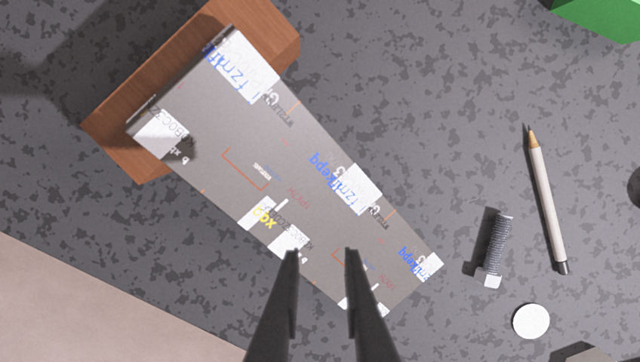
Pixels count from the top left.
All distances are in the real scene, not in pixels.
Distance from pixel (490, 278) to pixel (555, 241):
2.0 inches
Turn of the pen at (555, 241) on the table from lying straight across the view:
73°
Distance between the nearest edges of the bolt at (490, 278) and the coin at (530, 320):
1.1 inches
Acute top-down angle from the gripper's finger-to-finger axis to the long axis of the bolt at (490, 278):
77°
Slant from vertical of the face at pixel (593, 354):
0°
